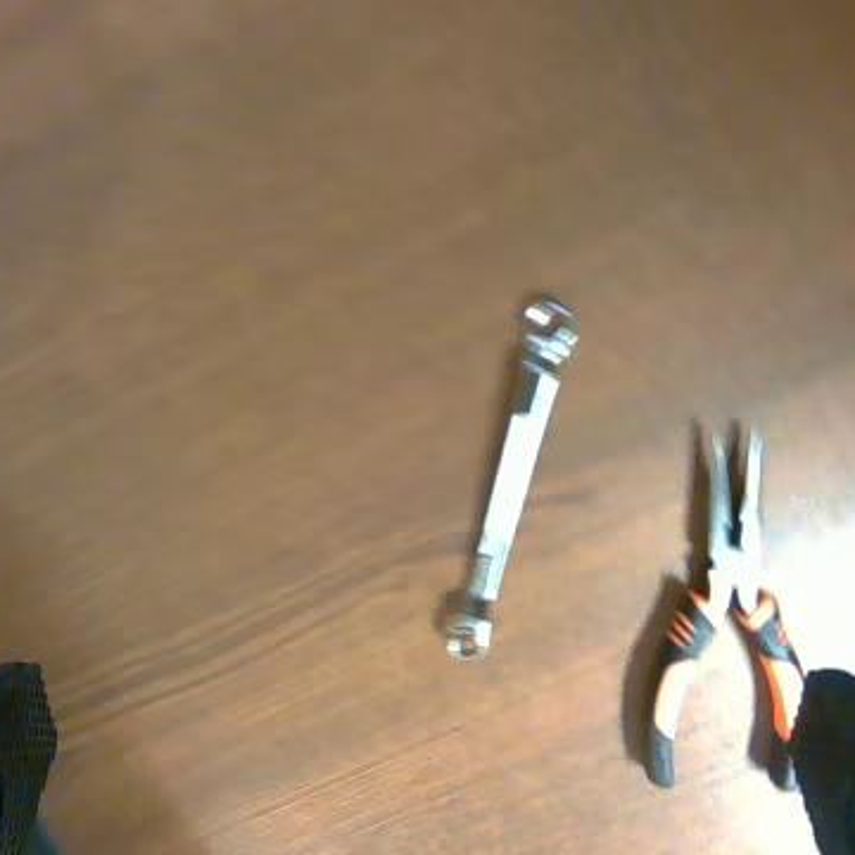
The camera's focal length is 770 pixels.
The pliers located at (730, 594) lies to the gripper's right.
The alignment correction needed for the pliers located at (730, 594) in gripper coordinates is 6 inches right and 6 inches down.
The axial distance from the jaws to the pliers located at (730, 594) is 9 inches.
